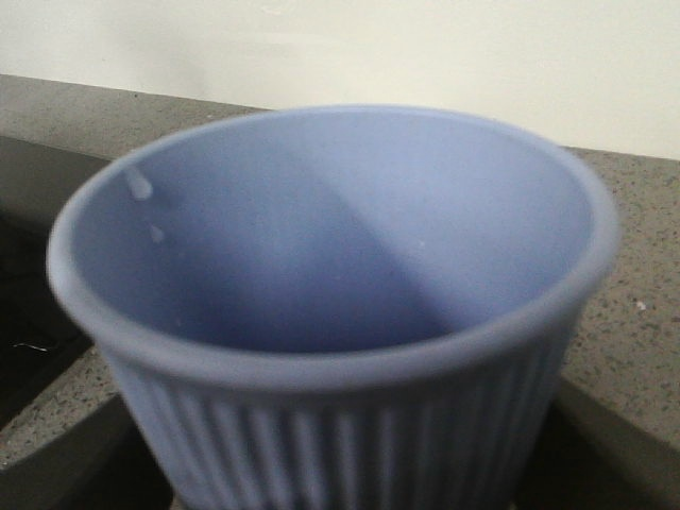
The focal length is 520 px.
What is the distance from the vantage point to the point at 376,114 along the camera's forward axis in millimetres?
112

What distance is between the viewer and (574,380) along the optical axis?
0.616 ft

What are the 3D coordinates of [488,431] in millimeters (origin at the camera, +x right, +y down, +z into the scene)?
(17, 23, 63)

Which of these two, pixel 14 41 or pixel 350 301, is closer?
pixel 350 301

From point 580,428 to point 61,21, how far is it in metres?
0.527

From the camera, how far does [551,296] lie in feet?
0.194

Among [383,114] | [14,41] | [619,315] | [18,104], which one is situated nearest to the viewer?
[383,114]

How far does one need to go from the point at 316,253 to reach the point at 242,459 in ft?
0.218

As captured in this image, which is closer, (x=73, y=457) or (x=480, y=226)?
(x=73, y=457)

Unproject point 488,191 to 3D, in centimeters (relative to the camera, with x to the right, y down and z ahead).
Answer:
(2.8, -1.0, 10.3)

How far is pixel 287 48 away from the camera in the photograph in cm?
36.1

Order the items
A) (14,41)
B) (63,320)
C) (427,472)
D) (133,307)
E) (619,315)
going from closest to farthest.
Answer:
(427,472), (133,307), (619,315), (63,320), (14,41)

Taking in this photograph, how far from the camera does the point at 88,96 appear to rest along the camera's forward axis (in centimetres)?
47.4

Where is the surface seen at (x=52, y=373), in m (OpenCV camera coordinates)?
(-0.121, 0.054, 0.218)

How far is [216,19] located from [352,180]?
1.026 ft

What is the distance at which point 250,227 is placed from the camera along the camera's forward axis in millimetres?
114

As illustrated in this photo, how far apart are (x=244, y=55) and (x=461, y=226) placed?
32.0 cm

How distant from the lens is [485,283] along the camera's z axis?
10.8 centimetres

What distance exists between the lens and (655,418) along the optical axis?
0.173 meters

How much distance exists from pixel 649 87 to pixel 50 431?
314mm

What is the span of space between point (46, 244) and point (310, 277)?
0.222 metres

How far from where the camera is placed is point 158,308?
97 mm
